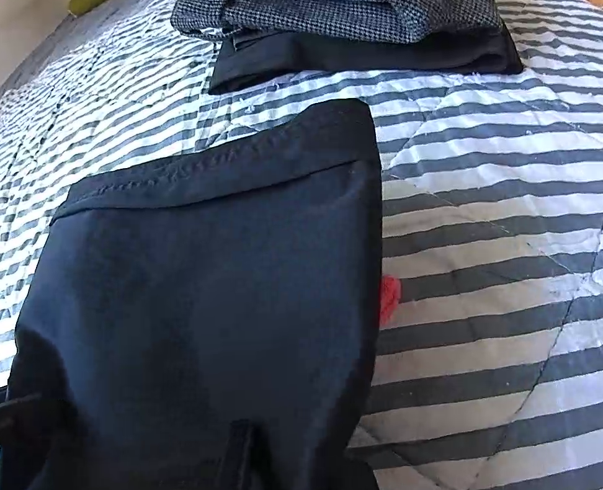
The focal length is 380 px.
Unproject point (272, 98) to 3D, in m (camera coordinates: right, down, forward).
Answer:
(-0.018, -0.101, 0.246)

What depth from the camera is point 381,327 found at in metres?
0.140

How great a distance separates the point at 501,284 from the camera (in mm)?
137

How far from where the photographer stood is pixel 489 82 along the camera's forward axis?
204 mm

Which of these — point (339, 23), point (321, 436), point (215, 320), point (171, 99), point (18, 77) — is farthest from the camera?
point (18, 77)

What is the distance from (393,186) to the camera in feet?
0.583

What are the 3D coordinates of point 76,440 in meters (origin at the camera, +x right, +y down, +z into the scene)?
(-0.094, 0.077, 0.122)

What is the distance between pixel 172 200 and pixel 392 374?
11.3cm

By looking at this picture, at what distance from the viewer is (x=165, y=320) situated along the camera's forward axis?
13.6 cm

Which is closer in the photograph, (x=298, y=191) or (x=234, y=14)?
(x=298, y=191)

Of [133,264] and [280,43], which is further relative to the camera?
[280,43]

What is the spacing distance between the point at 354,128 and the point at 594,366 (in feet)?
0.430

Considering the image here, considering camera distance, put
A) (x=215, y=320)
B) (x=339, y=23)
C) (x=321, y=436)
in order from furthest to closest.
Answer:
(x=339, y=23), (x=215, y=320), (x=321, y=436)

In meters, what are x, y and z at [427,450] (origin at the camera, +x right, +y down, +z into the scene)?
(0.045, 0.068, 0.112)

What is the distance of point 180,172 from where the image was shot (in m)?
0.161

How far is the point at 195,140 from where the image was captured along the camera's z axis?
245mm

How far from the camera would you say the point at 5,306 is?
0.216 meters

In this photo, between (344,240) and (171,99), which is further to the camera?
(171,99)

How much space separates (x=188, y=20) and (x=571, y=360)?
1.009 ft

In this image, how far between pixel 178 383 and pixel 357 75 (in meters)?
0.213

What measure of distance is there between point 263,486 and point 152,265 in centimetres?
9.6

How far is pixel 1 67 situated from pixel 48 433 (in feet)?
5.014

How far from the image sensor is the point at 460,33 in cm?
20.5
